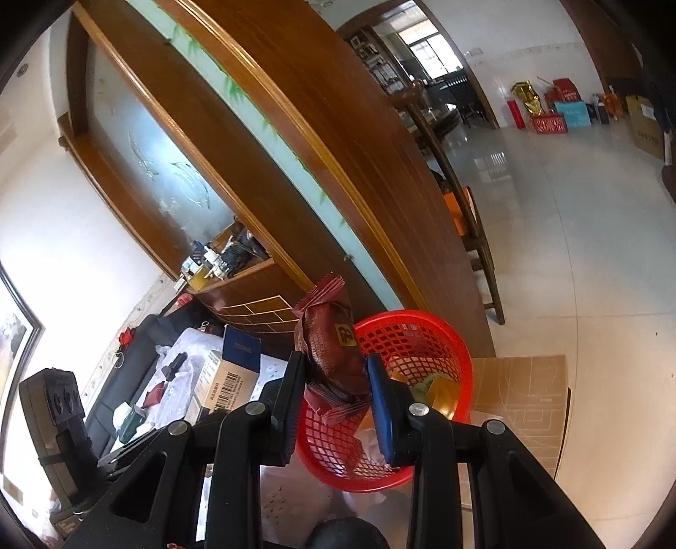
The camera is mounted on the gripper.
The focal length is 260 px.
In this image, is pixel <342, 436> over 0.4 feet away from the camera?
Answer:
Yes.
In this image, is pixel <474, 232> over 5.7 feet away from the camera?
Answer:
No.
In this image, is pixel <145, 306> over 10 feet away from the camera?
Answer:
No.
In this image, is pixel <443, 123> over 6 feet away from the camera?
Answer:
No.
In this image, is pixel <114, 232> over 3 feet away from the camera?
Answer:
Yes.
In this image, is pixel <118, 299> over 2 feet away from the camera?
Answer:
Yes.
So is pixel <206, 204> further from the camera than 4.5 feet, would you say?
Answer:
No.
